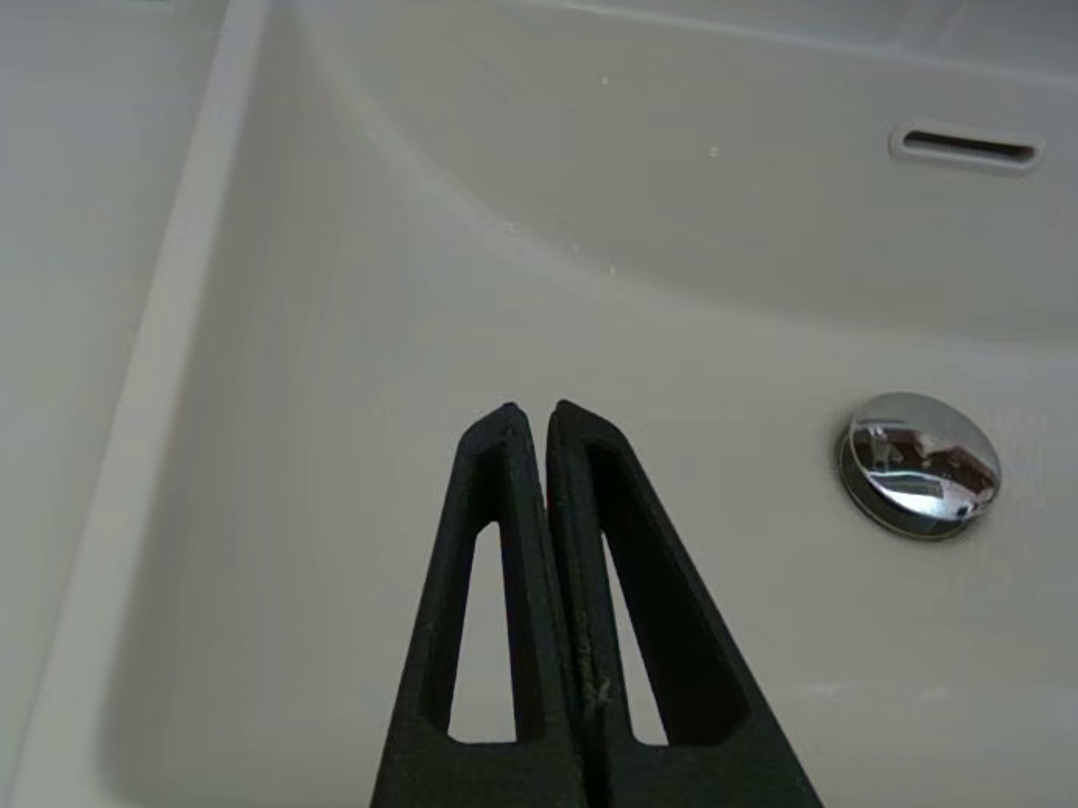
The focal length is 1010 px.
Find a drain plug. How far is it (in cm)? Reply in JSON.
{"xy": [919, 461], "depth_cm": 43.7}
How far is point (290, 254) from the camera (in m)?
0.372
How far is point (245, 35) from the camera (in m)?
0.355
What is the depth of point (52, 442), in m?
0.342
